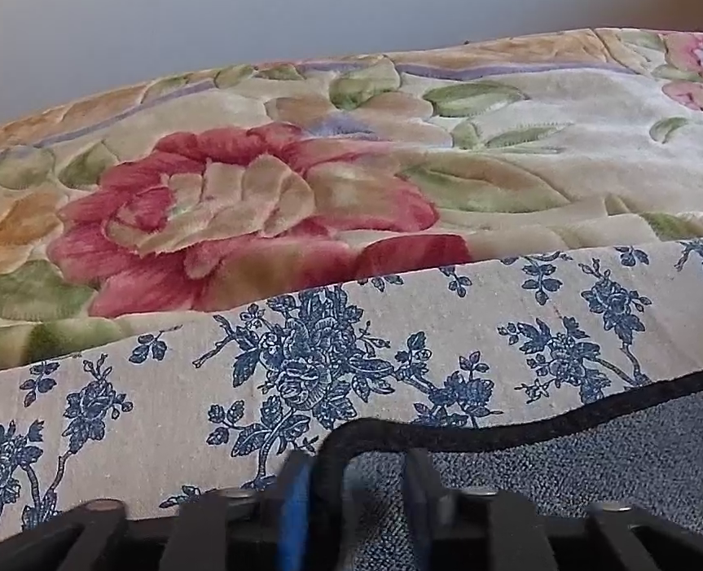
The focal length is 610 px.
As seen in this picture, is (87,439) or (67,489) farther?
(87,439)

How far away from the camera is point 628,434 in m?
0.18

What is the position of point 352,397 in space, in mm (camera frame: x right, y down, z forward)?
(0, 42, 224)

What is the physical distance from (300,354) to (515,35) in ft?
4.59

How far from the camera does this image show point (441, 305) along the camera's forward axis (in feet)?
0.86

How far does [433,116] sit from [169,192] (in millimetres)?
245

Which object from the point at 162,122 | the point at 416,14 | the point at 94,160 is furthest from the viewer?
the point at 416,14

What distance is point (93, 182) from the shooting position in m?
0.47

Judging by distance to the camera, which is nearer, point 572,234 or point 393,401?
point 393,401

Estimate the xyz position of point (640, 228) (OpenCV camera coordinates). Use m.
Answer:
(0.166, -0.035, 0.320)

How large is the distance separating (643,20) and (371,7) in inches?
29.78

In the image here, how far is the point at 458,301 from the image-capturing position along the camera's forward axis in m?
0.26

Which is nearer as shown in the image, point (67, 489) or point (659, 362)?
point (67, 489)

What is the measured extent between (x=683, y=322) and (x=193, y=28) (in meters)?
1.29

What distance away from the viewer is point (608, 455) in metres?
0.17

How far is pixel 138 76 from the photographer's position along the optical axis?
1.30 meters

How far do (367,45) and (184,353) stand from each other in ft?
4.16

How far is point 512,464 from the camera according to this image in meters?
0.17

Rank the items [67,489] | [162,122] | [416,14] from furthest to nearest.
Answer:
[416,14] → [162,122] → [67,489]

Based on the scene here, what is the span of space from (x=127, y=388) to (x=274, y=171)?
25.2 centimetres

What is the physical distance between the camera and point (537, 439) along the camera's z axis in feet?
0.60

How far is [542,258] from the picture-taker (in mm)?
280

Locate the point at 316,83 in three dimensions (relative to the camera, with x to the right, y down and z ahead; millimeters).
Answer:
(-36, -205, 591)
